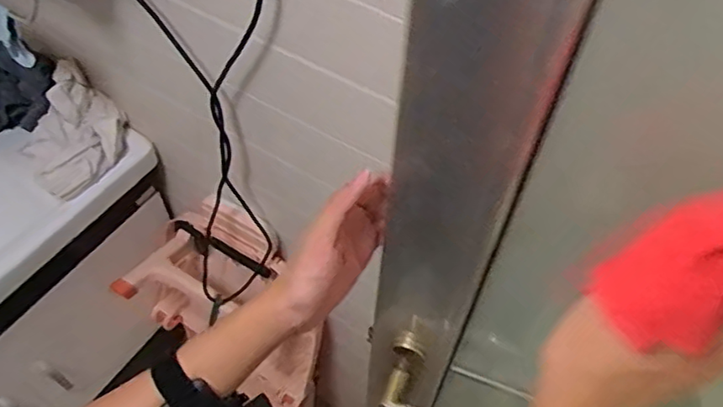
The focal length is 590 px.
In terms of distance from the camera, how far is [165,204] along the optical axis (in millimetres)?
1143

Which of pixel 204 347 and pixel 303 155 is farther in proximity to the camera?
pixel 303 155

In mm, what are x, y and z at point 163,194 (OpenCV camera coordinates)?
(-378, -17, 1126)

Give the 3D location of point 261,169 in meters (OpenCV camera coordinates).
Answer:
(-0.149, -0.050, 0.873)

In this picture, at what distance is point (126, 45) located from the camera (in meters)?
0.849

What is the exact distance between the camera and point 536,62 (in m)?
0.282

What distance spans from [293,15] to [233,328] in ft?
1.263

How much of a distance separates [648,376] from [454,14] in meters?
0.215

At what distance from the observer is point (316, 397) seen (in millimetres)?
1461

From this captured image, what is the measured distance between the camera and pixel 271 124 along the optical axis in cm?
81.0

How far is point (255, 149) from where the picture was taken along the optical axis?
84.5cm

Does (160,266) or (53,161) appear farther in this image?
(160,266)

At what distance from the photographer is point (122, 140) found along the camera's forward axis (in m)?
1.014

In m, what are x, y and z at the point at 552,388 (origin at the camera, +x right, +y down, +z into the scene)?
(0.110, 0.107, 0.340)

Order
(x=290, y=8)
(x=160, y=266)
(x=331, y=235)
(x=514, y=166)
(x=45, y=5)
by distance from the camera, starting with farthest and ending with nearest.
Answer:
(x=160, y=266) → (x=45, y=5) → (x=290, y=8) → (x=331, y=235) → (x=514, y=166)

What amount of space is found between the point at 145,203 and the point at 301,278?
2.636 ft

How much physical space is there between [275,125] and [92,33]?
0.907 ft

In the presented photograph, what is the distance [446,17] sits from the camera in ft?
0.896

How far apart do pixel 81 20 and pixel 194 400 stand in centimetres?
57.6

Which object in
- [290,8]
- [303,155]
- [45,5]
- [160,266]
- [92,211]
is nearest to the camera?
[290,8]

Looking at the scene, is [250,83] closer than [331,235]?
No

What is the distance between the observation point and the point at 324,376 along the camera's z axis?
146.1cm

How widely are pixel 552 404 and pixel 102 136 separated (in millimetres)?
869
